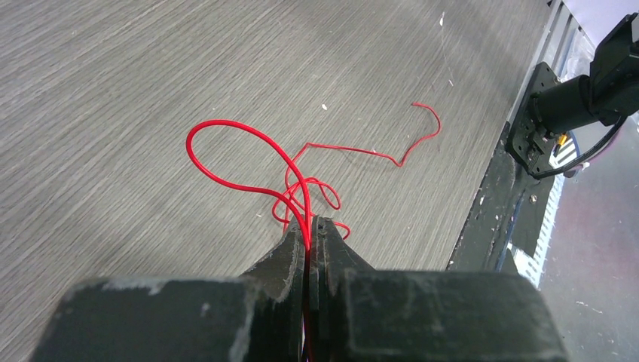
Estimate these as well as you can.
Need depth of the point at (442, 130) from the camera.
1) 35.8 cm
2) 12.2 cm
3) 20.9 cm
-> 1) 35.8 cm
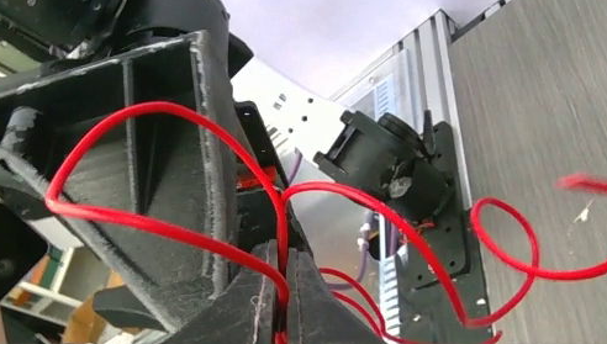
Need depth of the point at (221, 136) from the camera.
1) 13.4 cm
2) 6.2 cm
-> 1) 13.4 cm
